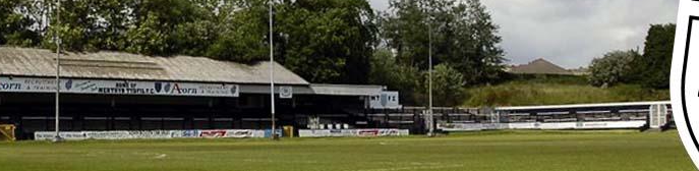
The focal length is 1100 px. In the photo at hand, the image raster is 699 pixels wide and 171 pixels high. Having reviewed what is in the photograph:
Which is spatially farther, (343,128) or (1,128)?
(343,128)

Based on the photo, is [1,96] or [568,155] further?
[1,96]

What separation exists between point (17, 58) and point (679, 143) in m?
48.4

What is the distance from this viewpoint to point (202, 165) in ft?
80.5

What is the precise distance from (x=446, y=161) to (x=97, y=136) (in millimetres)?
43153

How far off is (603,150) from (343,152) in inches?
326

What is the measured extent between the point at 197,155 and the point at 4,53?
47.9 meters

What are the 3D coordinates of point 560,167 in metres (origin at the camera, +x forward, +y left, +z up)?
(21.89, -4.19, -1.63)

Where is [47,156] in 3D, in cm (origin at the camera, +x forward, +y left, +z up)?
(3230, 893, -209)

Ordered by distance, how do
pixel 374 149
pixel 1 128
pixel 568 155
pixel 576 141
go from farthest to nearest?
pixel 1 128
pixel 576 141
pixel 374 149
pixel 568 155

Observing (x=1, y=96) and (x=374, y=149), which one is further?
(x=1, y=96)

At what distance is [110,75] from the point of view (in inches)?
3068

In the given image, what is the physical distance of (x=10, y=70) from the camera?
7341 centimetres

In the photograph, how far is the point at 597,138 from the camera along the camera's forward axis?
193ft

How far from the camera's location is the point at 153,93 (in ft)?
254

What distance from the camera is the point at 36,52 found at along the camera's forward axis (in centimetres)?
7904

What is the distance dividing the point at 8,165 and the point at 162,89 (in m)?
52.6

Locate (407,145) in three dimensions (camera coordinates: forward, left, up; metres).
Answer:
(45.85, -2.42, -2.48)

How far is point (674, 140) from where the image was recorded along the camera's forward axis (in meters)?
50.1

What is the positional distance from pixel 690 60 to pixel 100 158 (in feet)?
92.9

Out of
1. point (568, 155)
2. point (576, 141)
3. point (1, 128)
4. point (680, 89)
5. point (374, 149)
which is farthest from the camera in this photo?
point (1, 128)

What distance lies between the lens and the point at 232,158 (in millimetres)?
29486

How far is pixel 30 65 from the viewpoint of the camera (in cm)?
7567
